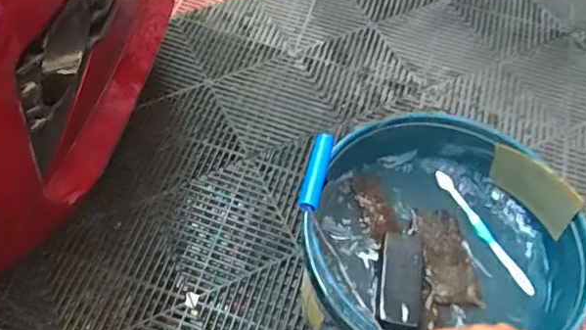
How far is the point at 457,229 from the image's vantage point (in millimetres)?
722

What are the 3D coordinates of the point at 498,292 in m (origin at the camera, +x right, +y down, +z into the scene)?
(0.243, 0.151, 0.685)

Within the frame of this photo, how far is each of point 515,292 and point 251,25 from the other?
78.2 centimetres

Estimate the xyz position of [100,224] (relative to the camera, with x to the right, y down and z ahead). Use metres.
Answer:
(-0.334, 0.102, 0.920)

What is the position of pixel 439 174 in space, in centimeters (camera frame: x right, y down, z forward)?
(20.0, 1.2, 77.5)

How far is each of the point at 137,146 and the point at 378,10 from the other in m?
0.650

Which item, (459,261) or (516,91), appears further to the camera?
(516,91)

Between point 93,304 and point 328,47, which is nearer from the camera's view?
point 93,304

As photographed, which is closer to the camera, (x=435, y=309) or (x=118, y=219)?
(x=435, y=309)

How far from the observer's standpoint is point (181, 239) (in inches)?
36.63

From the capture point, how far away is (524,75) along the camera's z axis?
1.230 metres

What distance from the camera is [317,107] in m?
1.116

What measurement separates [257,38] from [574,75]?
700 mm

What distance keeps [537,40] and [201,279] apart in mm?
942

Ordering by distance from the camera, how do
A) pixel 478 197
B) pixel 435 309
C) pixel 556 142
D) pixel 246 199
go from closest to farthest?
pixel 435 309
pixel 478 197
pixel 246 199
pixel 556 142

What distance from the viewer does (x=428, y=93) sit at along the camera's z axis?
45.76 inches

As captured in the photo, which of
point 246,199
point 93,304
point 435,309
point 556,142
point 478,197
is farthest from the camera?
point 556,142

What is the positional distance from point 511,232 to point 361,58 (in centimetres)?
57.5

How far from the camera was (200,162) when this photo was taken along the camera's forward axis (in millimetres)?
1011

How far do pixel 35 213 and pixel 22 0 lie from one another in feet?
0.826

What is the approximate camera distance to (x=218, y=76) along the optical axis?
112.9 cm

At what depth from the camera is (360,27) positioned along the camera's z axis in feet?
4.085

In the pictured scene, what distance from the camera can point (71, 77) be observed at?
56.1 centimetres
